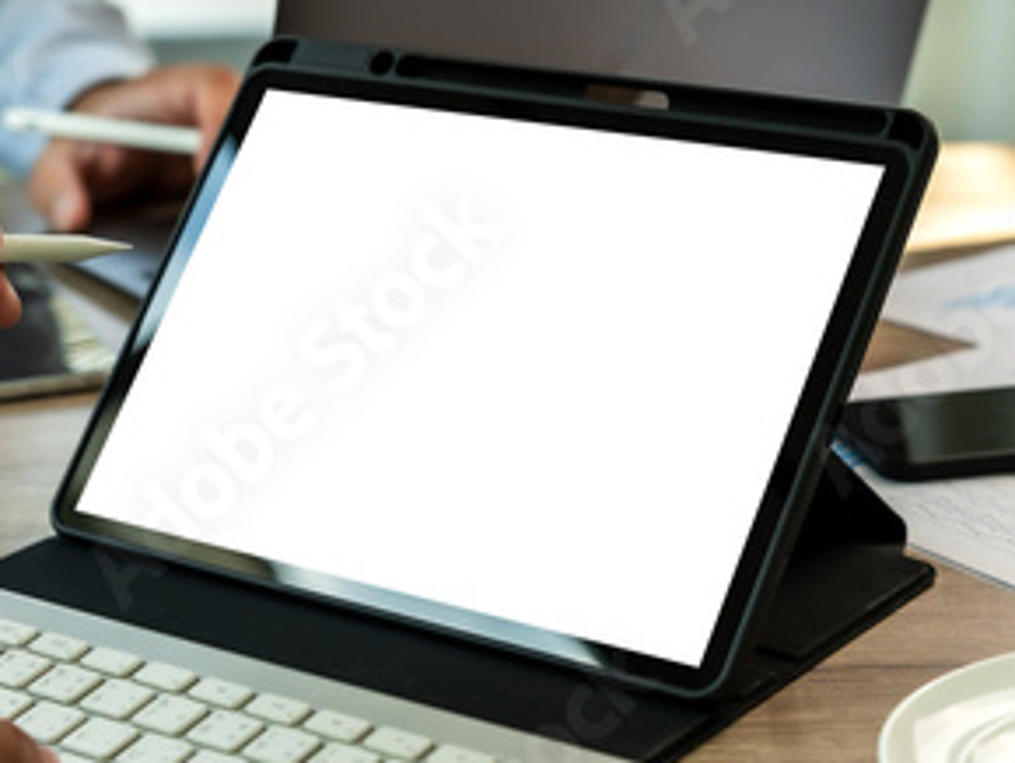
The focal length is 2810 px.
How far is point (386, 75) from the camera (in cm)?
88.8
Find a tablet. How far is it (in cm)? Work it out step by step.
Position in the image: (502, 351)
Edges: (96, 414), (880, 295)
Size in pixels = √((880 − 96)² + (414 − 295)²) = 793 px
Actual size ≈ 23.2 cm
Depth = focal length × actual size ÷ size in pixels = 2810 × 23.2 ÷ 793 = 82.2 cm
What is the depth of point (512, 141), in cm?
85.6
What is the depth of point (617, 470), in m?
0.787
